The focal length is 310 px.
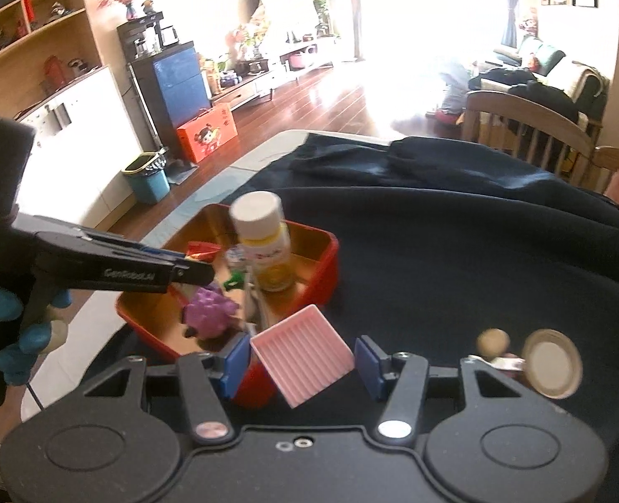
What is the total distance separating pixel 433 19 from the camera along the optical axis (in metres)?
3.094

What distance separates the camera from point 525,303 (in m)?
0.289

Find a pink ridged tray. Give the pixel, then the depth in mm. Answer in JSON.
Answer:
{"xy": [303, 354], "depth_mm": 130}

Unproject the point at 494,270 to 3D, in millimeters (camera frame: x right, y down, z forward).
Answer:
(222, 19, 325)

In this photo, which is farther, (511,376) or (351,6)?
(351,6)

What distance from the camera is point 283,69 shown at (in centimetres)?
293.8

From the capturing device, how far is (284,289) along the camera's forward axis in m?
0.338

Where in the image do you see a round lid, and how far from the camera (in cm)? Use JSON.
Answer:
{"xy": [552, 369], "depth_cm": 21.7}

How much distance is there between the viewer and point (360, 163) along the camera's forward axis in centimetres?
50.3

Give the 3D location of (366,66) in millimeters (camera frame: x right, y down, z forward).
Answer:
(790, -2556, 3705)

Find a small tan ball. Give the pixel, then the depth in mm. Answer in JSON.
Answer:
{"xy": [493, 341], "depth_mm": 247}

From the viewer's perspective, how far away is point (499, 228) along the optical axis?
33.6 cm

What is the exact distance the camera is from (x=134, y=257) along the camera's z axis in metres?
0.152

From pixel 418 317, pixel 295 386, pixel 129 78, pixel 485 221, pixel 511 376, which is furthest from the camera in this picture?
pixel 129 78

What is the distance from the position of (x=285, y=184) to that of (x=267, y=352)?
39.3 cm

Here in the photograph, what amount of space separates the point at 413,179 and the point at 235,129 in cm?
241.4

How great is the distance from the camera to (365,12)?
10.986 feet

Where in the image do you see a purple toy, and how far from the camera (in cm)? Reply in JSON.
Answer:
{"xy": [211, 311], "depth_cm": 27.8}

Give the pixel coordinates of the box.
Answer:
[323, 258]

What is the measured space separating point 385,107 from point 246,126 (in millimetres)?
1294

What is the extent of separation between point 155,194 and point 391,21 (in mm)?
3855

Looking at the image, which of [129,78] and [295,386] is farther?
[129,78]
